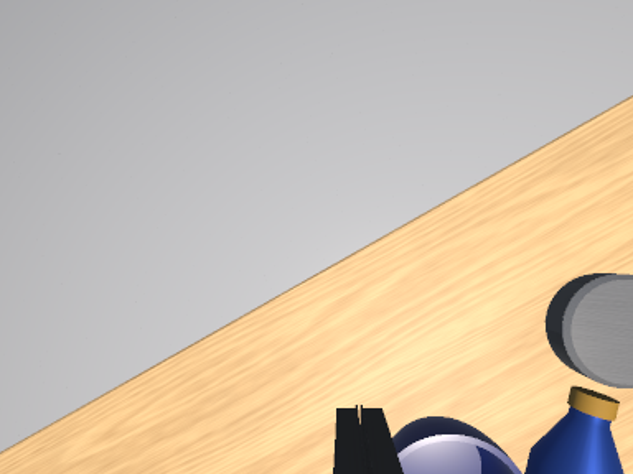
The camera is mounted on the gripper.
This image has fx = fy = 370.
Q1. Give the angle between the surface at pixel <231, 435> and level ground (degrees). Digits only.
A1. 0

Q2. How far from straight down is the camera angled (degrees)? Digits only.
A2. 9

